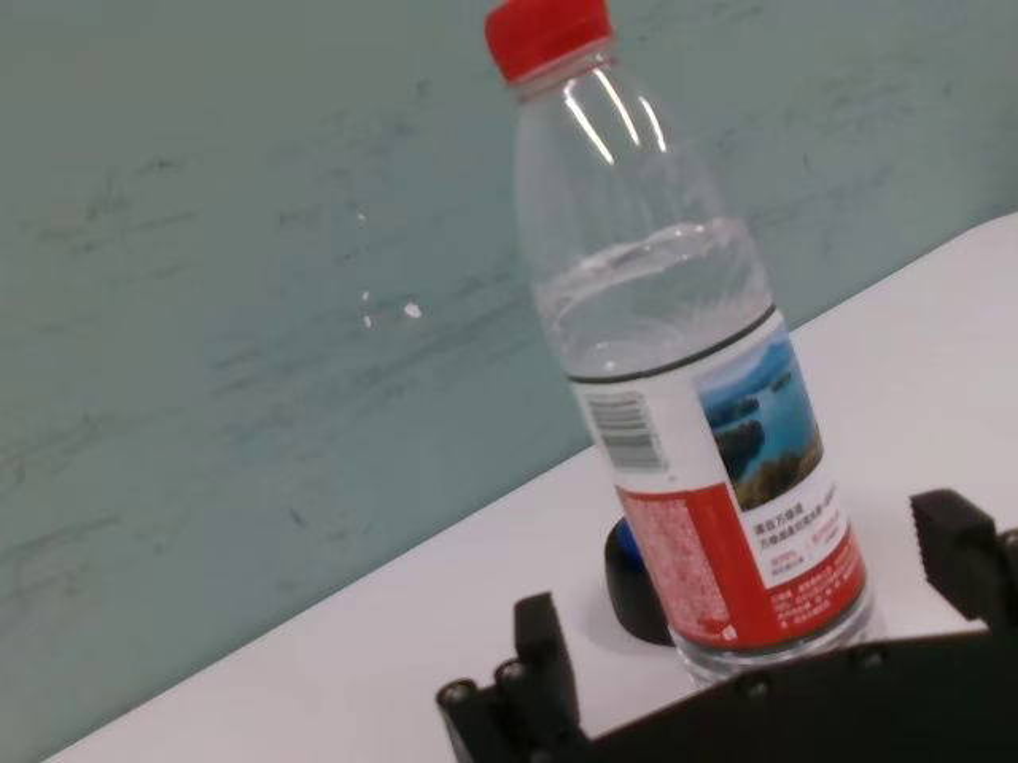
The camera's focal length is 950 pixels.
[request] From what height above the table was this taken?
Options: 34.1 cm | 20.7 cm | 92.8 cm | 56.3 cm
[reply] 20.7 cm
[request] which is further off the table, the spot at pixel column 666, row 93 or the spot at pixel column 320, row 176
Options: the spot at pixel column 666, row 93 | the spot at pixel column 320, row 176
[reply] the spot at pixel column 320, row 176
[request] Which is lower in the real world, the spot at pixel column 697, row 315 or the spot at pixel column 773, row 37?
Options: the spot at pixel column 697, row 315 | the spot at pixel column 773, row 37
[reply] the spot at pixel column 697, row 315
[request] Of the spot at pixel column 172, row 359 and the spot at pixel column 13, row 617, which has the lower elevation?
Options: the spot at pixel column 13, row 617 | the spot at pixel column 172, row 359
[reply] the spot at pixel column 13, row 617
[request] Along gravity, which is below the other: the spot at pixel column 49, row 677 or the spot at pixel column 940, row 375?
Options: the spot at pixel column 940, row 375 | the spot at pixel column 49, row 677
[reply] the spot at pixel column 940, row 375
